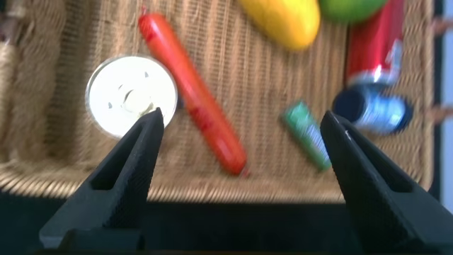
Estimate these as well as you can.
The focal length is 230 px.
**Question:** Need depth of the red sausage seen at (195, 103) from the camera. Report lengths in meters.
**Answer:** 0.209 m

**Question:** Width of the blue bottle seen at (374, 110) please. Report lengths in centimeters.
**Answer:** 4.5 cm

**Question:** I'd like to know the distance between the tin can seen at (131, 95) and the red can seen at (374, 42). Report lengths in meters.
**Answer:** 0.278 m

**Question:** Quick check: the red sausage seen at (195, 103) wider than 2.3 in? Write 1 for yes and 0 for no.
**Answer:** 0

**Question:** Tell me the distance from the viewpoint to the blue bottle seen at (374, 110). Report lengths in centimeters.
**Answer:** 25.8 cm

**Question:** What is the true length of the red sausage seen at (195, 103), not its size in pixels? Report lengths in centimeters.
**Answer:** 17.0 cm

